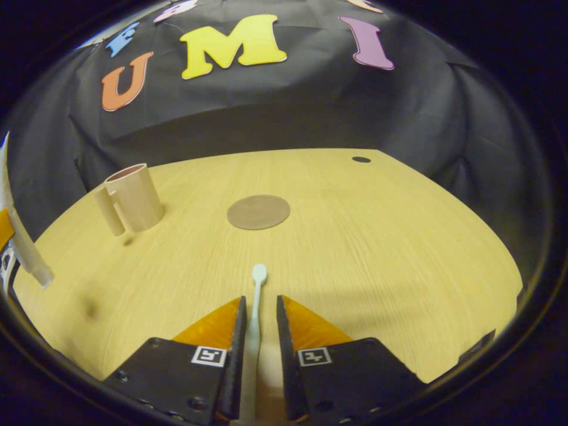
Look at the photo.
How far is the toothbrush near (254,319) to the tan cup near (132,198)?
From the toothbrush near (254,319) to the tan cup near (132,198) it is 9 inches.
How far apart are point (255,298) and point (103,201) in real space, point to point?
The Euclidean distance from point (255,298) to point (103,201) measures 8 inches.
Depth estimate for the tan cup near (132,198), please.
The range from the camera to the tan cup near (132,198) is 7 inches.
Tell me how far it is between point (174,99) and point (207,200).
The Euclidean distance from point (174,99) to point (207,200) measures 19 inches.
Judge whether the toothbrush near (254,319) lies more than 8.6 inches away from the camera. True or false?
False.
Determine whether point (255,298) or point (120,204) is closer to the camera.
Comparing how far point (255,298) and point (120,204) are from the camera, the nearer is point (255,298).
